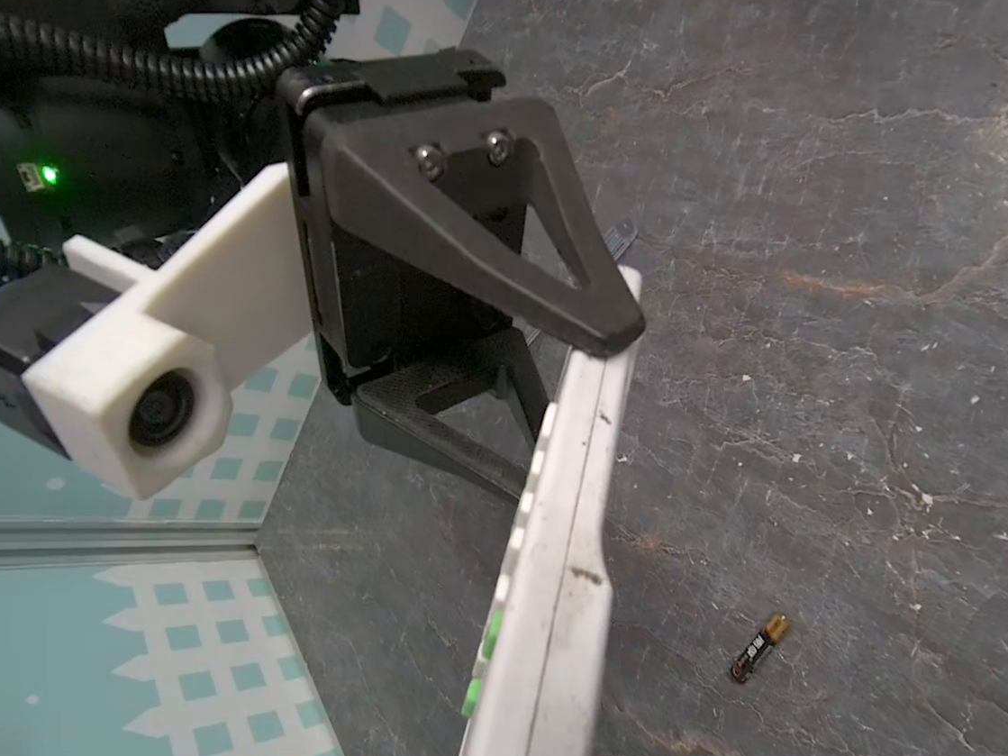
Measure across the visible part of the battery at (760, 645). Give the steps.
Actual span ≈ 4.3 cm
Endpoints: (732, 678), (785, 617)
Span in pixels = √((785 - 732)² + (678 - 617)²) = 81 px
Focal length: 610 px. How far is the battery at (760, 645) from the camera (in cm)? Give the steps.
Distance = focal length · actual span / span in pixels = 610 · 4.3 / 81 = 32.4 cm
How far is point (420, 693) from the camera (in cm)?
51.9
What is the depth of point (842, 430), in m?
0.317
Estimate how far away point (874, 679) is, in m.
0.298
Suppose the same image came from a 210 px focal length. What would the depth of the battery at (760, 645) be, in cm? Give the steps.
Distance = focal length · actual span / span in pixels = 210 · 4.3 / 81 = 11.1 cm
